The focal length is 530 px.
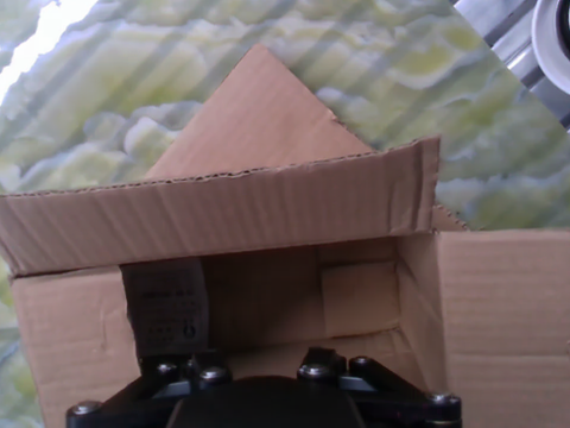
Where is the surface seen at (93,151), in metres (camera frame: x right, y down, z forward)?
(-0.149, -0.049, 0.416)

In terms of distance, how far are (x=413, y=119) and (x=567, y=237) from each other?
0.666 ft

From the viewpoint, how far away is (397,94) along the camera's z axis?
395 mm

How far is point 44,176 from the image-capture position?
1.379 feet

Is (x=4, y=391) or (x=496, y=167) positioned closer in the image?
(x=496, y=167)

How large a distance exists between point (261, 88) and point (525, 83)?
0.620ft

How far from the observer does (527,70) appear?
0.385 meters

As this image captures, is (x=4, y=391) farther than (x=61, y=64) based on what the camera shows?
Yes

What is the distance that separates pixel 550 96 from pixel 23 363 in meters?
0.461

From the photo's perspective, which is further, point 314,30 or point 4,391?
point 4,391

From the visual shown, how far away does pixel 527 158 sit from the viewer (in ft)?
1.297

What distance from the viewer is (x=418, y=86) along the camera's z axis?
0.394 meters

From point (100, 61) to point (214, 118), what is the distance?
0.100 meters

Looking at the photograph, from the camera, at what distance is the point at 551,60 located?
1.228 feet

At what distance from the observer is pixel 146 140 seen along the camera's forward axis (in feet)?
1.350

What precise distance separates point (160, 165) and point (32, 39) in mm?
140

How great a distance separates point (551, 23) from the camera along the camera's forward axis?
0.369 metres

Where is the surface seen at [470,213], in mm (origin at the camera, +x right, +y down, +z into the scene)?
(138, 0, 402)

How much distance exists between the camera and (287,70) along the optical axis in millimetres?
396

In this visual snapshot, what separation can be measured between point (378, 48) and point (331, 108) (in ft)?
0.178

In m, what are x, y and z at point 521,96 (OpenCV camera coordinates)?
(0.170, -0.084, 0.389)
